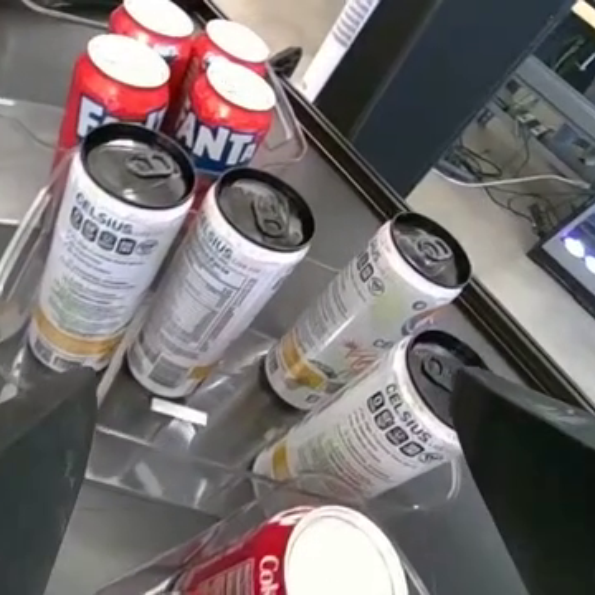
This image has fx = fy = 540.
If the camera focused exactly on the red soda can at pixel (x=223, y=123), would the red Coca-Cola can at pixel (x=316, y=552) be blurred because it lies in front of the focus or behind the focus? Format: JSON

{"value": "in front of the focus"}

Asked which side of the red soda can at pixel (x=223, y=123) the red Coca-Cola can at pixel (x=316, y=552) is on, which answer would be a lie, left or right? Format: JSON

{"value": "left"}

If you stuck a marker halfway between the red Coca-Cola can at pixel (x=316, y=552) and the red soda can at pixel (x=223, y=123), which side of the marker would the red Coca-Cola can at pixel (x=316, y=552) be on, left or right? Format: JSON

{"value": "right"}

A rangefinder aimed at the red Coca-Cola can at pixel (x=316, y=552) accidentally measured the red soda can at pixel (x=223, y=123) instead. Is the resulting reading for the red Coca-Cola can at pixel (x=316, y=552) too high or too low? Format: JSON

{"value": "too high"}

